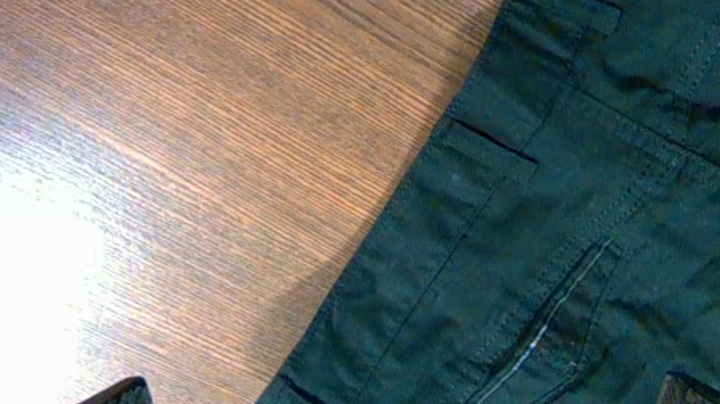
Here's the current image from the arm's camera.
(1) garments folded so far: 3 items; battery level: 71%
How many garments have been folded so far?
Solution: 3 items
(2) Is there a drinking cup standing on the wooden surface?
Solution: No, there isn't.
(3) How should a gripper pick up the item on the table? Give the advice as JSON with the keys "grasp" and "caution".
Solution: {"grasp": "pinch a fold or the edge of the fabric and lift slowly", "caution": "avoid snagging the pocket openings or stitching"}
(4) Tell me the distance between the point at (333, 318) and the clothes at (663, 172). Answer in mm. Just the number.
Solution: 186
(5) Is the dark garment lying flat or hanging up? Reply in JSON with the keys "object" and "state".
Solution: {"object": "dark garment", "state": "lying flat"}
